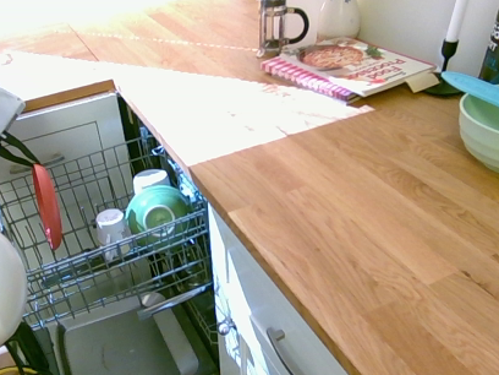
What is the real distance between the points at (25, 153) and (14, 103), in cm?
10.4
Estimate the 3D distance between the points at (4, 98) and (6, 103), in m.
0.01
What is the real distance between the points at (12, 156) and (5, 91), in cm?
13.2
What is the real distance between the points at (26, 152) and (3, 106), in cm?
10.4
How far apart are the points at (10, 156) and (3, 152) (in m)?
0.02
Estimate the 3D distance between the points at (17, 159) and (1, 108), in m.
0.11
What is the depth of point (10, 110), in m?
0.98
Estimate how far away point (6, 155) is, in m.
0.99
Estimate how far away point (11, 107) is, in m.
0.98
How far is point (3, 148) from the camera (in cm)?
99.0
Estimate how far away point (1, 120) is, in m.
0.98
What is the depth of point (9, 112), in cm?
98.1
